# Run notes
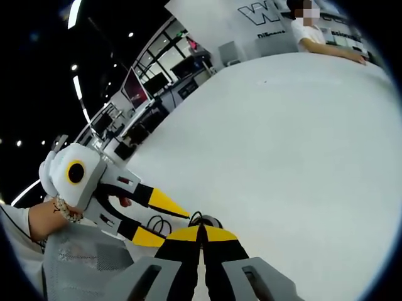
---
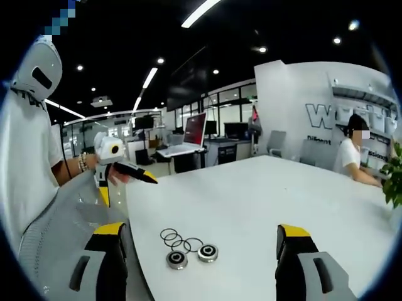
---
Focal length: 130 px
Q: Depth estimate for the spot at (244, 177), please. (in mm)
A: 656 millimetres.
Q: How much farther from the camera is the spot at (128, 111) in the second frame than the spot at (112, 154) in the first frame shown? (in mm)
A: 1318 millimetres.
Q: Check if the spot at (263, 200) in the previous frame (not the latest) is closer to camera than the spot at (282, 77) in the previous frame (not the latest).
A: Yes.
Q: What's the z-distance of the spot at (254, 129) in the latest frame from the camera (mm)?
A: 2387 millimetres.
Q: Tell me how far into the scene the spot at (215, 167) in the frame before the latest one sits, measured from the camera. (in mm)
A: 223 millimetres.
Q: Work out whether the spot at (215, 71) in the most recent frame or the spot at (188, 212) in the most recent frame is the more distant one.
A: The spot at (215, 71) in the most recent frame.
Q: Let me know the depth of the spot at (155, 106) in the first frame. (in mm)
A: 706 millimetres.
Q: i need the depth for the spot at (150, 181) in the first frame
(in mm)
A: 311 millimetres.
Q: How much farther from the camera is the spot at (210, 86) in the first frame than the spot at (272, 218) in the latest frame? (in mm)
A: 295 millimetres.
